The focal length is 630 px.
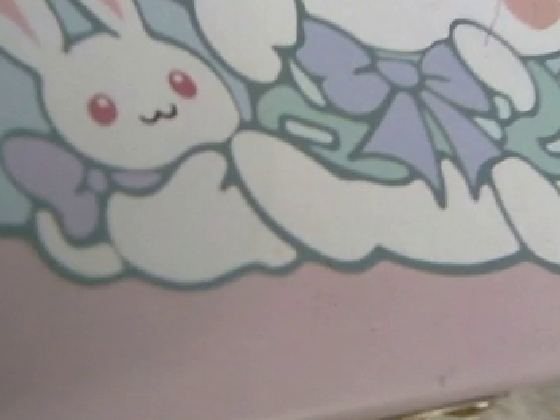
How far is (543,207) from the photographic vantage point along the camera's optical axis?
6.5 cm

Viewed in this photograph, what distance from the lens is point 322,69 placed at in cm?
6.1

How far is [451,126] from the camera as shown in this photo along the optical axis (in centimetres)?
6.4

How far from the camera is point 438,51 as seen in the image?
67mm

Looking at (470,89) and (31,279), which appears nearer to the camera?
(31,279)

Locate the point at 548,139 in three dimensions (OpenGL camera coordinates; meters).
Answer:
(0.027, 0.007, -0.068)

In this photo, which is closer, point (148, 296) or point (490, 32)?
point (148, 296)

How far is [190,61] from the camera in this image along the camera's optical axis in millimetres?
56

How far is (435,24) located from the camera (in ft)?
0.224

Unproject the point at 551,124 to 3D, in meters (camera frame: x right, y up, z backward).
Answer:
(0.028, 0.009, -0.069)

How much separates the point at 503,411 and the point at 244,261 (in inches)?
5.76

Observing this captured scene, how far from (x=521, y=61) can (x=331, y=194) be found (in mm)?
28

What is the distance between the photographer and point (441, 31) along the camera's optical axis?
0.068m

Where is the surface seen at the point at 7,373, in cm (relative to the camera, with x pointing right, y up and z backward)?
(-2.0, -1.2, -4.4)

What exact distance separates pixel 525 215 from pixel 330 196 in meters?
0.021

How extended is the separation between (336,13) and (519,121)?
2.2 centimetres

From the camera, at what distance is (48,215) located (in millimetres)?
48

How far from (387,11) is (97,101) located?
3.2cm

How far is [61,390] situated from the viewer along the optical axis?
4.5 cm
